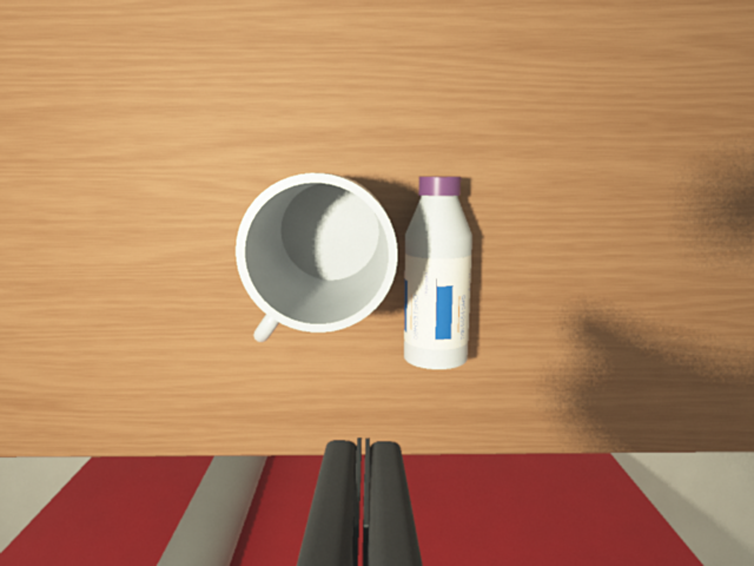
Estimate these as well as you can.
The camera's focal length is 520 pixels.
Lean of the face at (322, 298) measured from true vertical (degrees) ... 2
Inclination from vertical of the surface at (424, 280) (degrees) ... 60
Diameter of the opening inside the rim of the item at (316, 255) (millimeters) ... 84
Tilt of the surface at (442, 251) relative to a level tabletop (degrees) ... 0
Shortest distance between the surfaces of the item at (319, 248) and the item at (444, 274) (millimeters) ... 13
